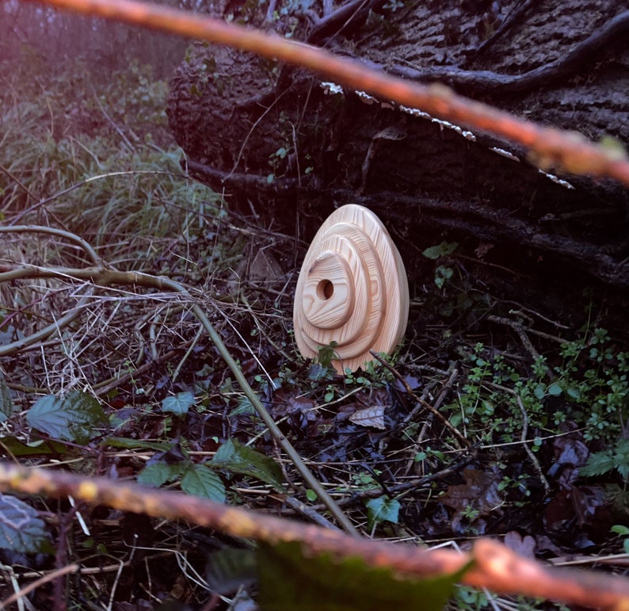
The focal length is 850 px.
- Compared to 100 mm, is the egg-shaped nest box wider? (yes/no)
= Yes.
- Edge to edge, how wide is the dead stick at (422, 401)? Report lengths in mm. Leave out the unit.
= 6
- Longest visible extent of the nettle leaf at (67, 416)? Report lengths in mm. Leave out the unit.
= 89
